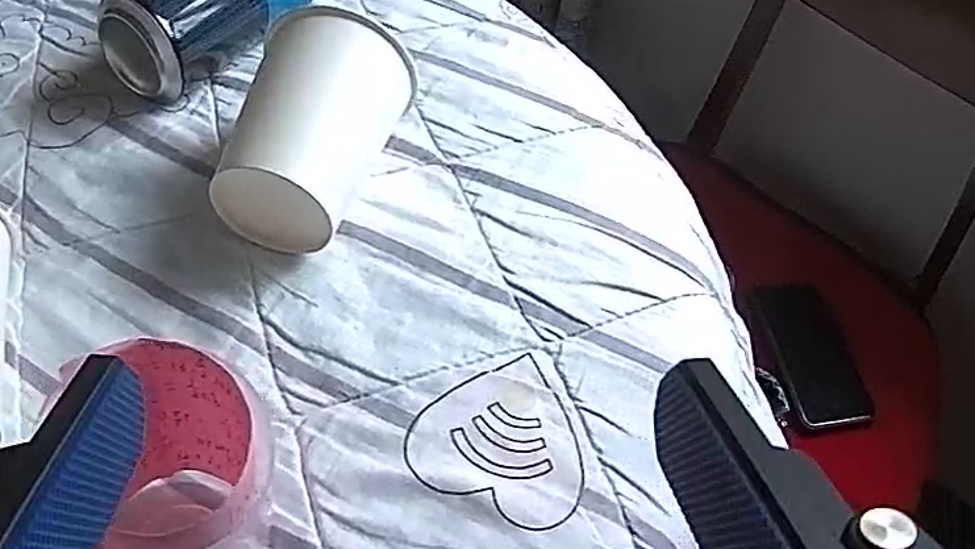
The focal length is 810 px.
- For the shortest reach from an image edge to the blue metal can at (201,4), should the arm enter from the left or right edge?
- left
- Which side of the blue metal can at (201,4), left or right from the camera's view, is nearer to the heart drawing at (501,439) for a hand to reach in?
- right
- From the camera's view, the space between the heart drawing at (501,439) and the white paper cup at (333,82) lies on which side of the heart drawing at (501,439), left or right?
- left
- Does the left side of the frame lie nearer to the white paper cup at (333,82) than the right side does?
- yes
